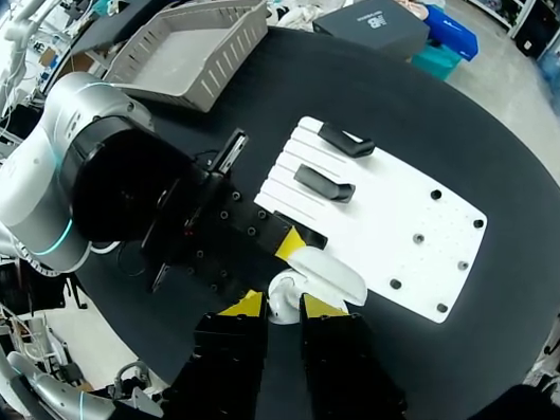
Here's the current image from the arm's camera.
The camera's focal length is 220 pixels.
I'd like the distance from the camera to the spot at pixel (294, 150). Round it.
28 centimetres

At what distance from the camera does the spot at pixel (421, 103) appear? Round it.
26 centimetres

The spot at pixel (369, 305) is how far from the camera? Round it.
24 centimetres

